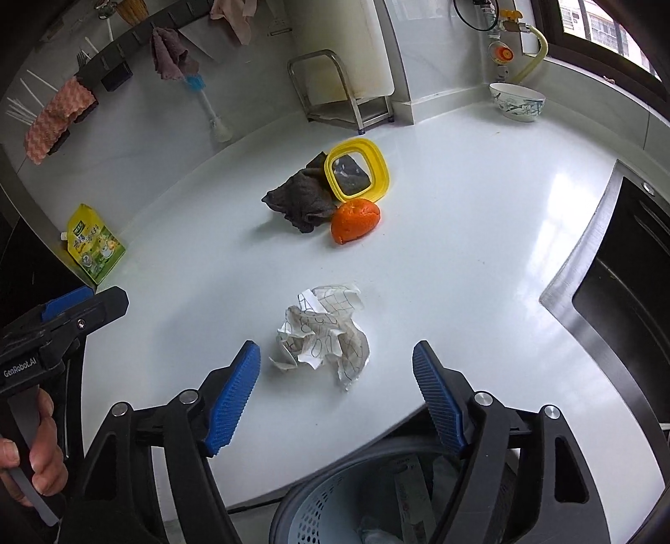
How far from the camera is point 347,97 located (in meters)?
0.335

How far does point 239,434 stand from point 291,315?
105mm

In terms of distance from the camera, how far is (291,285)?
0.233 metres

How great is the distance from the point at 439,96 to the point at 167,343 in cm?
57.3

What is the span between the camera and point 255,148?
504 millimetres

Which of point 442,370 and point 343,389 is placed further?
point 343,389

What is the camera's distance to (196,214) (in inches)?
15.73

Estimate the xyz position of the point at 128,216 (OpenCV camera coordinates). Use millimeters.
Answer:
(-483, -159, 436)

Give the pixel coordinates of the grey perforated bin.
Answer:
(318,506)

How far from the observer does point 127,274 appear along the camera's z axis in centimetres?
37.6

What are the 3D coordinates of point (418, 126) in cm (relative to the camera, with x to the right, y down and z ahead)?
(14.1, -27.3, 36.4)

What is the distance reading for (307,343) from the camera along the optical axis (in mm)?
155

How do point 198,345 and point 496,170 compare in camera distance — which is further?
point 496,170

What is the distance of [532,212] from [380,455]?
27.7 cm

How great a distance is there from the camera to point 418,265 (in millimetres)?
206

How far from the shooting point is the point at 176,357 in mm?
223

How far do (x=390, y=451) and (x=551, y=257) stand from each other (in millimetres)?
221

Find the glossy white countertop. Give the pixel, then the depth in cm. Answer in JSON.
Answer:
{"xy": [461, 251], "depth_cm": 20.1}

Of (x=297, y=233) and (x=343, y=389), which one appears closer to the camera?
(x=343, y=389)
